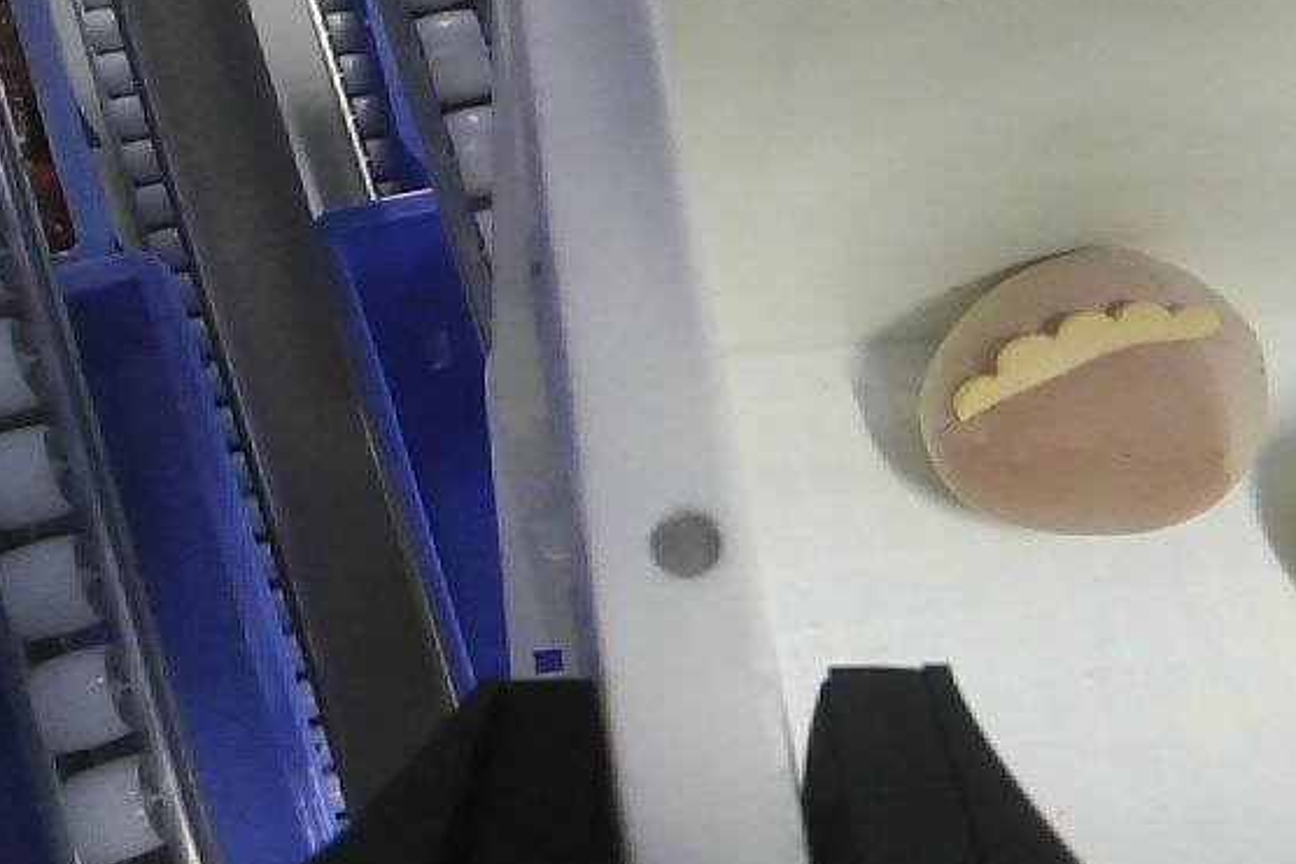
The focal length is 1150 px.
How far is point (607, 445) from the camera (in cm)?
9.0
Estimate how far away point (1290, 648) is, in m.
0.339
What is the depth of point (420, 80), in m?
0.370
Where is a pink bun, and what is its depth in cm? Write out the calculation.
Pixel: (1094, 394)
Endpoints: (919, 391), (1266, 391)
Span in pixels = 1266 − 919 = 347 px
Real span ≈ 9.2 cm
Distance = focal length × real span ÷ span in pixels = 1150 × 9.2 ÷ 347 = 30.5 cm
